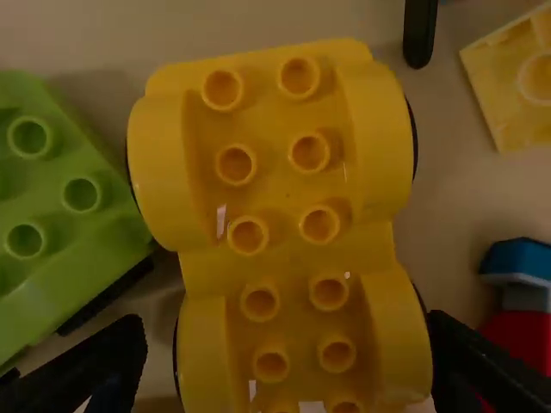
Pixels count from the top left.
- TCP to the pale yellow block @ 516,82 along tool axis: 1 inch
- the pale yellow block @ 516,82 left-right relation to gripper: right
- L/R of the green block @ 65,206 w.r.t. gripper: left
